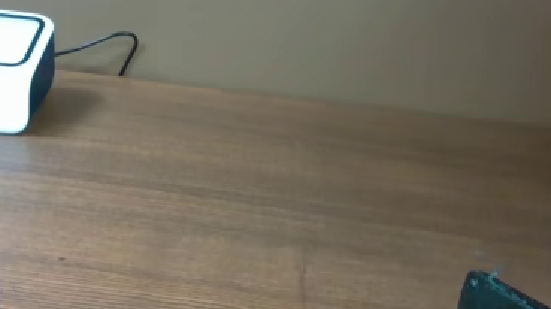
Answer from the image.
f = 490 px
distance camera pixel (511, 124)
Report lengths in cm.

Estimated at 67.6 cm.

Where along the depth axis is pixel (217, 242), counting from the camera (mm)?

378 mm, roughly.

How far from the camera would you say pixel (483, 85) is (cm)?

Depth: 65.7 cm.

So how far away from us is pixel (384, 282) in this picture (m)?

That's 0.374 m.

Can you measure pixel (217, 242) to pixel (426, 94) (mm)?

Approximately 400 mm.

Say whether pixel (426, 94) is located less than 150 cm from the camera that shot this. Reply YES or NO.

YES

